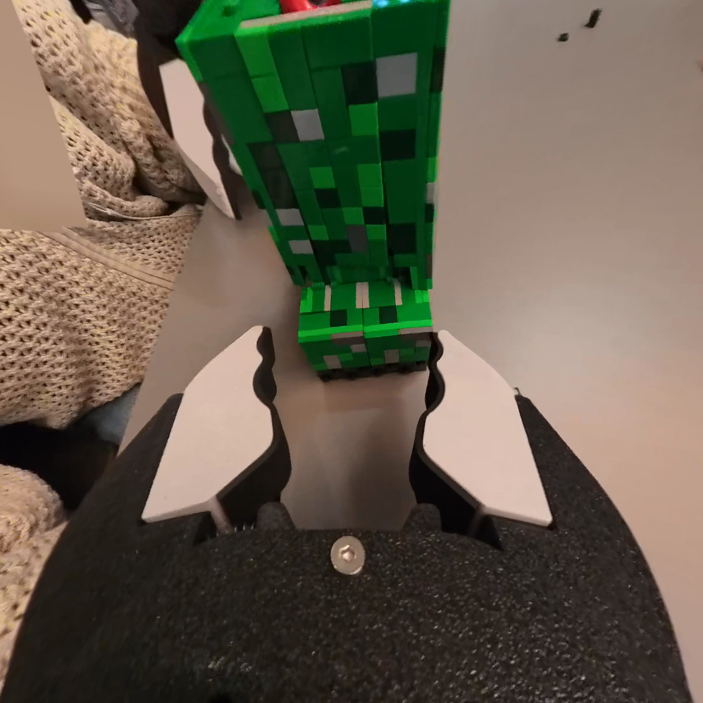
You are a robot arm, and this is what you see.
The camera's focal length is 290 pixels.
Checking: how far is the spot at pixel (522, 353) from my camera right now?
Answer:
approx. 6.8 in
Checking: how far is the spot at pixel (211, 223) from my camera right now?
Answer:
approx. 10.5 in
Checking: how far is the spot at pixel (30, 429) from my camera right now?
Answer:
approx. 12.9 in
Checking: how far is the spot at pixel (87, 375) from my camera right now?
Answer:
approx. 11.9 in
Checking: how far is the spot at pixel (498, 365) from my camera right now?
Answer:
approx. 6.8 in
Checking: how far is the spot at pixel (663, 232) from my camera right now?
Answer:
approx. 7.5 in
